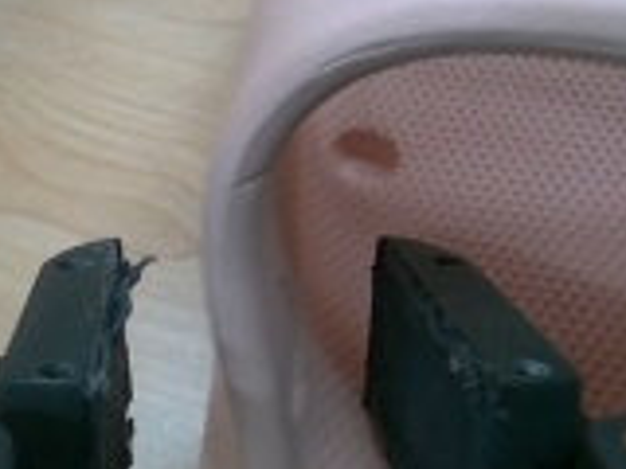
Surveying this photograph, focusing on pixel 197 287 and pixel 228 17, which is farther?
pixel 228 17

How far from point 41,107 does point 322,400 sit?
95 mm

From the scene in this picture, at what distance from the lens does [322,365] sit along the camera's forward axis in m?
0.122

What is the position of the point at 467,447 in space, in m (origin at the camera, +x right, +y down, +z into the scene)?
(0.013, 0.019, 0.078)

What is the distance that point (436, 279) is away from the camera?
0.094 meters

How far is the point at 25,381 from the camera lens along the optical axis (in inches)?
2.73

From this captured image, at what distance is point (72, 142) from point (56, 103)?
12 mm

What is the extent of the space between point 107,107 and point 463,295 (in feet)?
0.343

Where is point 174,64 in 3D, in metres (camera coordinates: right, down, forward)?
(-0.029, -0.035, 0.176)

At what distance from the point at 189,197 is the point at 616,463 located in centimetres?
10.5

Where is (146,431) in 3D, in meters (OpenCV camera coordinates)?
(-0.028, 0.033, 0.137)

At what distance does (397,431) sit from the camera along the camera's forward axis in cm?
9.6

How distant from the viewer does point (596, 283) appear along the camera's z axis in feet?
0.431

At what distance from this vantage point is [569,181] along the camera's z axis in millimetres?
145

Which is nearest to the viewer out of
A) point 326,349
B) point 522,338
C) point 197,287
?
point 522,338

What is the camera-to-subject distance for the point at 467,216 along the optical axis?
0.471 ft

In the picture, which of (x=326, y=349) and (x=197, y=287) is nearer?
(x=326, y=349)

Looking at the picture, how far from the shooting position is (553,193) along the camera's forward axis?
14.4 cm

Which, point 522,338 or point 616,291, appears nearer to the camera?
point 522,338

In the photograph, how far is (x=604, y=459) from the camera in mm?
71

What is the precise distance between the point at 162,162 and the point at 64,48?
0.039 meters

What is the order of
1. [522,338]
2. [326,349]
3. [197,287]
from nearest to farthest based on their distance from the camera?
[522,338]
[326,349]
[197,287]

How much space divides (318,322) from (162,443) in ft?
0.111
